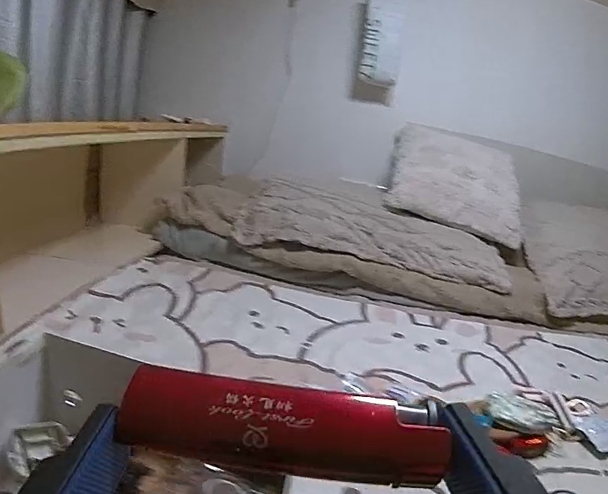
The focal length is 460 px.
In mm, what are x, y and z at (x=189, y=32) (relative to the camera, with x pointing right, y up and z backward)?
(-370, 726, -1395)

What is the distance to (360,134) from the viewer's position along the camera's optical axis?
1412mm

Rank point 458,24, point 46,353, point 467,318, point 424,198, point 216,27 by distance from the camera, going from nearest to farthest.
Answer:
point 46,353 < point 467,318 < point 424,198 < point 458,24 < point 216,27

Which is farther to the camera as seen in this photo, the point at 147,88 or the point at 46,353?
the point at 147,88

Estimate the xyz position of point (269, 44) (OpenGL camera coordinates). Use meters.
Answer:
(-0.103, 0.651, -1.378)

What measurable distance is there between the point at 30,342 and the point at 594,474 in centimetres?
68.4

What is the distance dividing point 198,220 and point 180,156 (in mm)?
200

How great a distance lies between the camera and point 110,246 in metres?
0.99

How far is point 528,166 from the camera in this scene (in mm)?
1354

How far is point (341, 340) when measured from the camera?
31.23 inches

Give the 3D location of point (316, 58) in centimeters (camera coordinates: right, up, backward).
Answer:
(4.6, 59.6, -137.0)

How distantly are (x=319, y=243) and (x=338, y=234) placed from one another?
50 millimetres

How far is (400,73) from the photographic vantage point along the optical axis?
134.6cm

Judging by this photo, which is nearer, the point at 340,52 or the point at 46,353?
the point at 46,353

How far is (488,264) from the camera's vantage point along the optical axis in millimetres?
1069

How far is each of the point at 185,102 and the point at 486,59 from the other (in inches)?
38.93

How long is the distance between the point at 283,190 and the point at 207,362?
0.58 meters

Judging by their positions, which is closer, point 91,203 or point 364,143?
point 91,203

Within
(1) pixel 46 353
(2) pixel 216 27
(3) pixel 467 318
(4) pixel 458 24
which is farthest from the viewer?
(2) pixel 216 27

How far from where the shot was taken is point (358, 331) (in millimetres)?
841

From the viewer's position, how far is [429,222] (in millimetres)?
1161

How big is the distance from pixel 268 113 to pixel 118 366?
1179 millimetres

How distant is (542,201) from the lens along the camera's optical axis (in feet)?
4.27
